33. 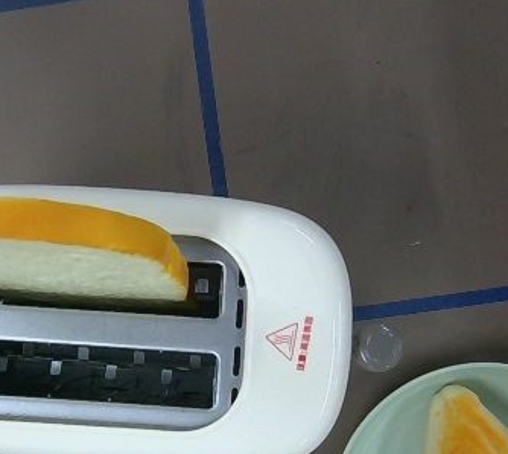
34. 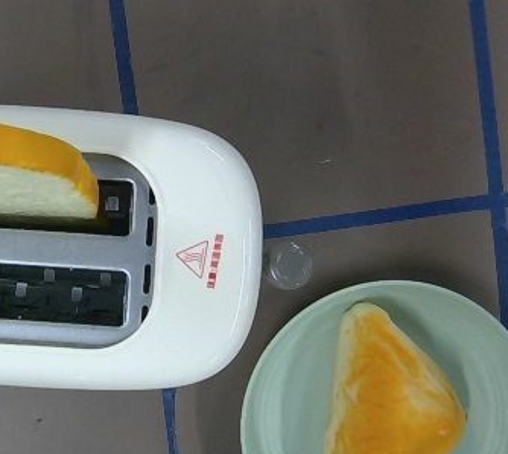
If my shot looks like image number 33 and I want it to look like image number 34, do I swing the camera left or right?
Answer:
Right
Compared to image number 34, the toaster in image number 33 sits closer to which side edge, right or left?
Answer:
Right
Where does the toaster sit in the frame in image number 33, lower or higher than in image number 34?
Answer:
Lower
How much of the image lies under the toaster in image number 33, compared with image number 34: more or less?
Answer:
Less
